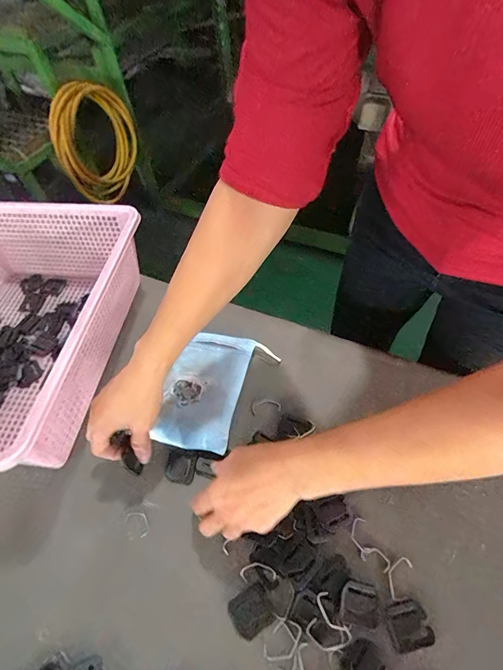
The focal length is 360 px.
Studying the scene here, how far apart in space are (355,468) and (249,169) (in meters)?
0.26

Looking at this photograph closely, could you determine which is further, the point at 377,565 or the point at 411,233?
the point at 411,233

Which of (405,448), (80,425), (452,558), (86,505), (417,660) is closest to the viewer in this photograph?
(405,448)

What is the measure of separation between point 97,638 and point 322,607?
0.705 feet

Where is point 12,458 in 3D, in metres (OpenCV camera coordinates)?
(-0.213, 0.110, 0.318)

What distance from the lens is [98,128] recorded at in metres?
1.39

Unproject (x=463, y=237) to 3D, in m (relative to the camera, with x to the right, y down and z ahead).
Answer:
(0.214, -0.099, 0.361)

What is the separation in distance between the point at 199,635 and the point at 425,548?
237mm

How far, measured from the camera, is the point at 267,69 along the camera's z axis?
0.819 ft

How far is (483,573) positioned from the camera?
34.8 centimetres

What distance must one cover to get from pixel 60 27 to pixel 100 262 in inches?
49.70

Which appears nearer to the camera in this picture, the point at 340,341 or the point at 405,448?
the point at 405,448

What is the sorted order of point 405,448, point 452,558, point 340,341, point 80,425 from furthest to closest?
point 340,341 → point 80,425 → point 452,558 → point 405,448

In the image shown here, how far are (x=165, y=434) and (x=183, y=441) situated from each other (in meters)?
0.02

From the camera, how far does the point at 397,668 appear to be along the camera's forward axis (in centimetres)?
31.3

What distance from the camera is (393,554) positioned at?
0.36 meters

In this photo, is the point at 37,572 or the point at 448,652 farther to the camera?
the point at 37,572

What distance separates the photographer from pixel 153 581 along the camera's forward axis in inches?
14.31

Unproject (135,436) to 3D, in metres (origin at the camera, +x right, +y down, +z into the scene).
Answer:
(-0.124, 0.109, 0.381)

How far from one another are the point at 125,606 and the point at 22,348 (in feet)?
1.24

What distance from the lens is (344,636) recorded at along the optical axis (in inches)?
12.86

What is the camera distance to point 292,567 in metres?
0.36

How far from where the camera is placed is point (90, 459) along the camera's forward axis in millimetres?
440
